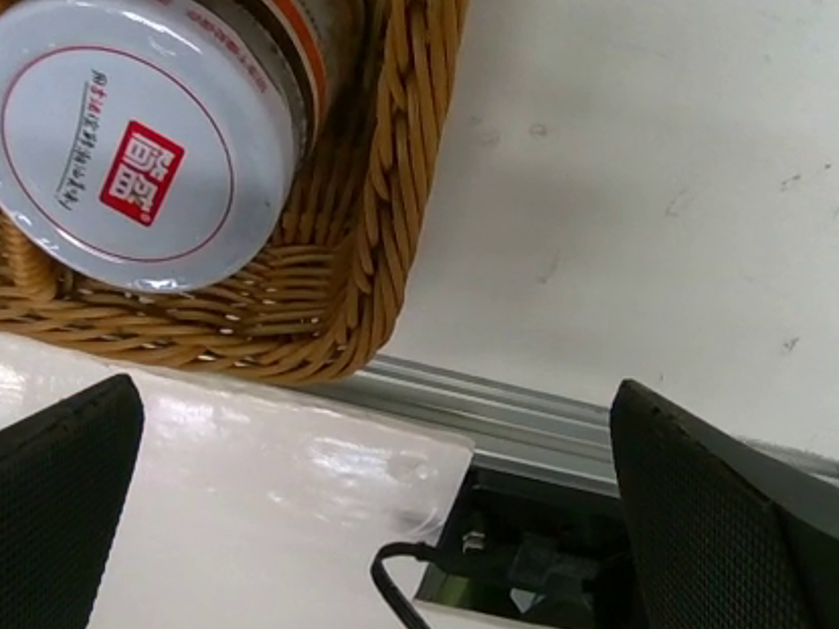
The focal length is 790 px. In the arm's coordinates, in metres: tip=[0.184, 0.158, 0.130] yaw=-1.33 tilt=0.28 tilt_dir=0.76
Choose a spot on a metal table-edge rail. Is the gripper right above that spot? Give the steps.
Metal table-edge rail: at (548, 437)
Going straight down, the gripper lands at: (417, 226)
Offset right in the image ≈ 0.048 m
Offset up in the image ≈ -0.137 m
Image right, in the arm's axes = (cos(yaw), sin(yaw)) = (cos(-1.33), sin(-1.33)) = (0.238, -0.971)
Image up, in the arm's axes = (-sin(yaw), cos(yaw)) = (0.971, 0.238)
Move = offset right × image right + offset up × image up = 0.048 × (0.238, -0.971) + (-0.137) × (0.971, 0.238) = (-0.122, -0.079) m
Target = tip + move = (0.184, 0.158) + (-0.122, -0.079) = (0.062, 0.079) m
Length of the move = √((-0.122)² + (-0.079)²) = 0.145 m
Lined up (within 0.02 m)? 0.145 ≥ 0.02, so no
